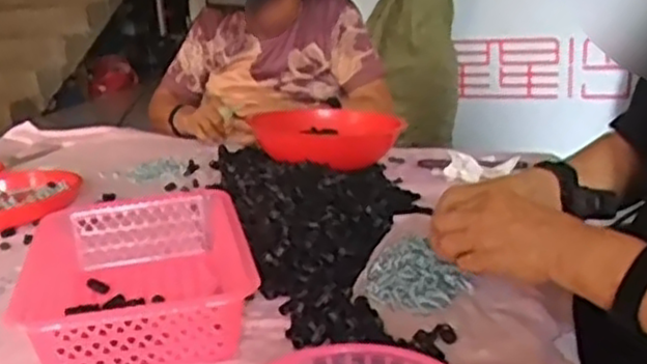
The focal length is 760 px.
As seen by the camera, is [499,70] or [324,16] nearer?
[324,16]

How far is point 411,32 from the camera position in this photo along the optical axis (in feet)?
6.761

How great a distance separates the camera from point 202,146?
133.1cm

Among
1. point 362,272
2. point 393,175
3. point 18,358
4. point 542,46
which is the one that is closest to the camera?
point 18,358

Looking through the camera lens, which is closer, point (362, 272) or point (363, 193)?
point (362, 272)

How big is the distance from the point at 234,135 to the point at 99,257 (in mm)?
547

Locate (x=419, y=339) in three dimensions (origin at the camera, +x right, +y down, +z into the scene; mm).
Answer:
(84, 138, 675)

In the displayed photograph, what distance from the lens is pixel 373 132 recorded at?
114.9 centimetres

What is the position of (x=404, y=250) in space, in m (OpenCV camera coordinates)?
(0.089, 0.075, 0.840)

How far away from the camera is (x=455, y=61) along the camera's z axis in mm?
2196

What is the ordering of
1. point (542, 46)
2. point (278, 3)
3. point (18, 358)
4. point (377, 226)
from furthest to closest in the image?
1. point (542, 46)
2. point (278, 3)
3. point (377, 226)
4. point (18, 358)

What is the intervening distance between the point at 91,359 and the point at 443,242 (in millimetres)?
331

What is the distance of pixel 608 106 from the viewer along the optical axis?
2121mm

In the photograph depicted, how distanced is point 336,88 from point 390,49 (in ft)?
2.450

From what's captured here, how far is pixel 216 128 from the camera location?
133.3 cm

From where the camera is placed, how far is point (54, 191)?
3.706 ft

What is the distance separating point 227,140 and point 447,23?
99.1cm

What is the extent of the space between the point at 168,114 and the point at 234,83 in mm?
148

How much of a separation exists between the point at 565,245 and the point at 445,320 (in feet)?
0.470

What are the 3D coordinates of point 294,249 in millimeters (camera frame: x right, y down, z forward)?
(-30, 72, 812)

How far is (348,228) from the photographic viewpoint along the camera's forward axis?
0.861 metres

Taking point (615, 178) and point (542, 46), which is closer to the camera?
point (615, 178)

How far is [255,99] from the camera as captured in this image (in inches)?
55.66
